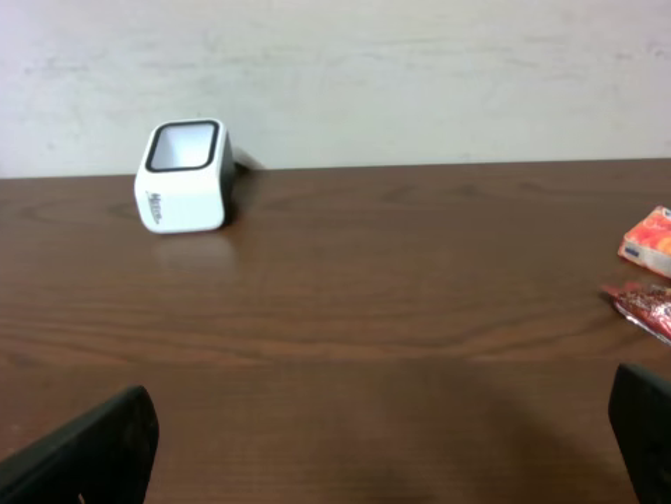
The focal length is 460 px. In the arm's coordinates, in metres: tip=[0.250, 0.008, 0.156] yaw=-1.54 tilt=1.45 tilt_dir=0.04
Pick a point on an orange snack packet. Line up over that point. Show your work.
Orange snack packet: at (657, 242)
Where the gripper would land: below the image
Offset right in the image ≈ 0.240 m
Offset up in the image ≈ 0.273 m
Image right, in the arm's axes = (cos(yaw), sin(yaw)) = (cos(-1.54), sin(-1.54)) = (0.031, -1.000)
Image up, in the arm's axes = (-sin(yaw), cos(yaw)) = (1.000, 0.031)
Move = offset right * image right + offset up * image up = 0.240 * (0.031, -1.000) + 0.273 * (1.000, 0.031) = (0.280, -0.232) m
Target = tip + move = (0.250, 0.008) + (0.280, -0.232) = (0.530, -0.224) m
Distance to move = sqrt(0.280^2 + (-0.232)^2) = 0.364 m
Lined up before the move (within 0.02 m)? 0.364 >= 0.02, so no
